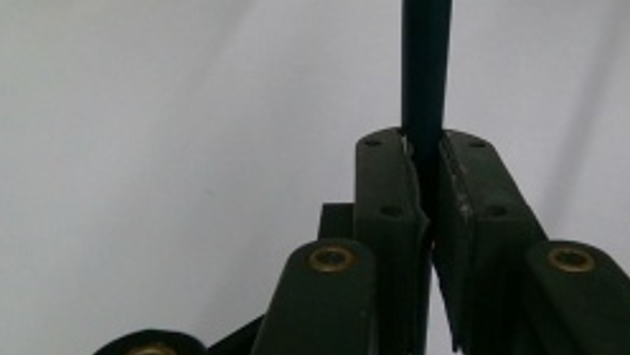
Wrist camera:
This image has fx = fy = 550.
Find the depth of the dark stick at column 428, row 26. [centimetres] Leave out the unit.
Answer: 9.3
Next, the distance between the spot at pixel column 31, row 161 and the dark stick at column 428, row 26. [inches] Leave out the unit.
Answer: 7.1
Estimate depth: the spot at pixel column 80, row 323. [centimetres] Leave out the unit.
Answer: 20.0
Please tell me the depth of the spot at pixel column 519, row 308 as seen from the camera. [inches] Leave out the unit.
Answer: 3.1
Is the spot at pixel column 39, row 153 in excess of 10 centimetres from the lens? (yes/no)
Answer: Yes.
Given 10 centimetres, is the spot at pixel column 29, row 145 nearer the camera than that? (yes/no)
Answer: No.
